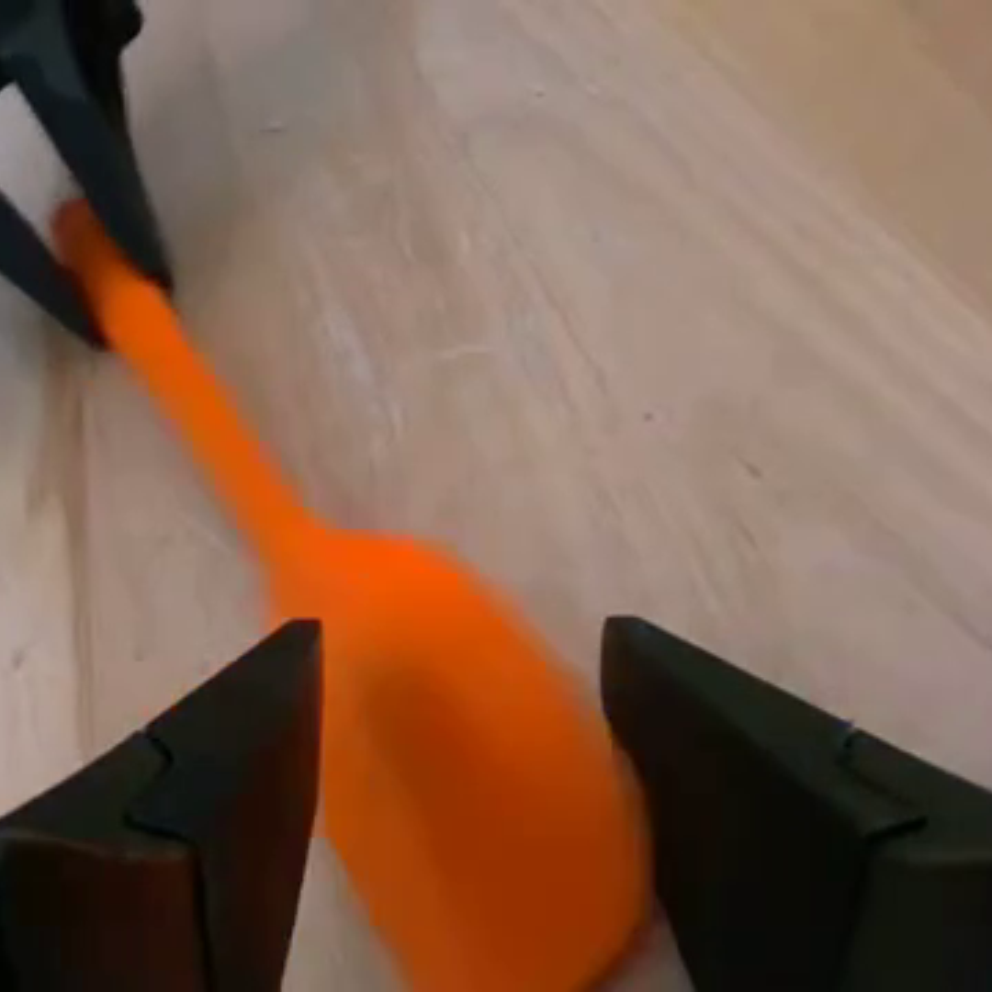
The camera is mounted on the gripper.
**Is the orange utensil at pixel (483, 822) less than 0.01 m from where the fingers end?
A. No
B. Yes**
A

